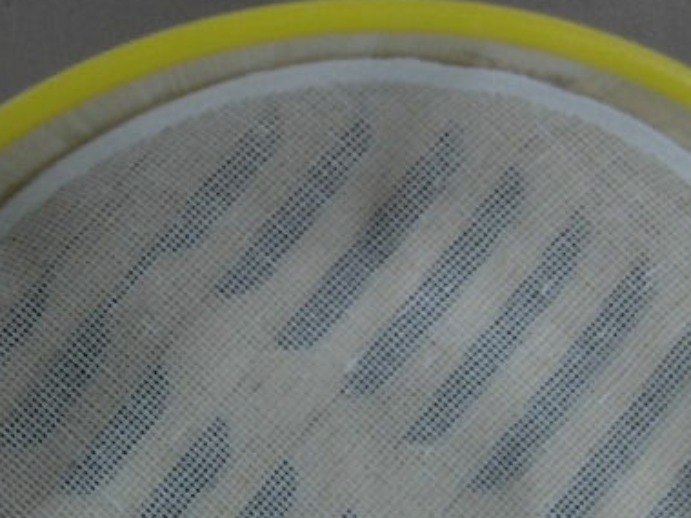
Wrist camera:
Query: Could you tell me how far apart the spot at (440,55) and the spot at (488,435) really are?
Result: Around 73 mm.
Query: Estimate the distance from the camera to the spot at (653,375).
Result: Around 169 mm.
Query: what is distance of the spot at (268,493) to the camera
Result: Around 161 mm.
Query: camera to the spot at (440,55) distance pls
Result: Around 146 mm.
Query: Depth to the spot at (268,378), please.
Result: Around 163 mm.
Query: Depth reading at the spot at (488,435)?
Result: Around 165 mm.
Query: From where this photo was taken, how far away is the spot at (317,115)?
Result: Around 154 mm.
